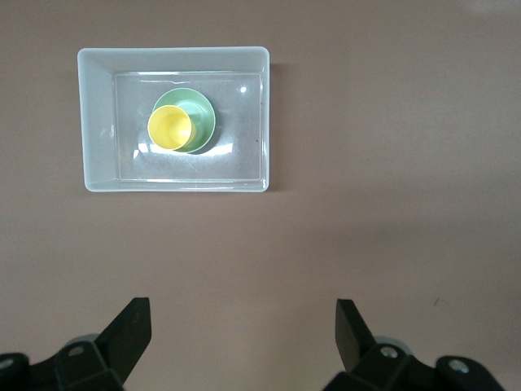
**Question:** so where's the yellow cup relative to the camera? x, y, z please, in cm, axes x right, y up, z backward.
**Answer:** (-16.3, 12.8, -55.9)

